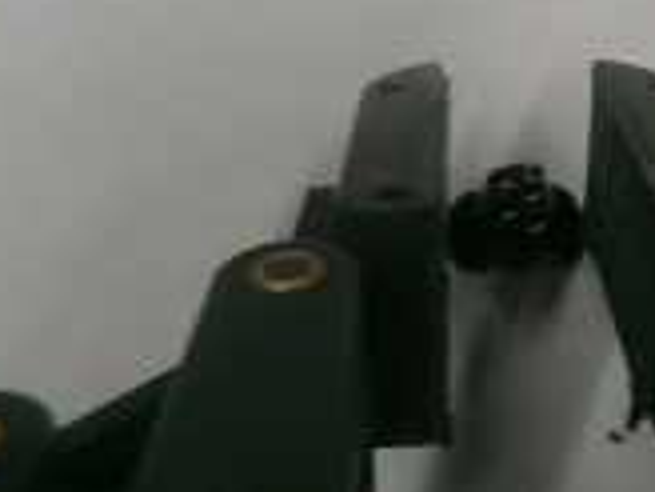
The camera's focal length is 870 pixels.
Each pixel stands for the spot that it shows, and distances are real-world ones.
distance the spot at (337, 286) to the spot at (113, 338) = 5 centimetres
sensor-to-spot at (113, 338) distance = 11 centimetres
camera proximity the spot at (337, 286) vs the spot at (425, 50) = the spot at (337, 286)
Euclidean distance the spot at (425, 50) to the spot at (181, 326) = 5 centimetres
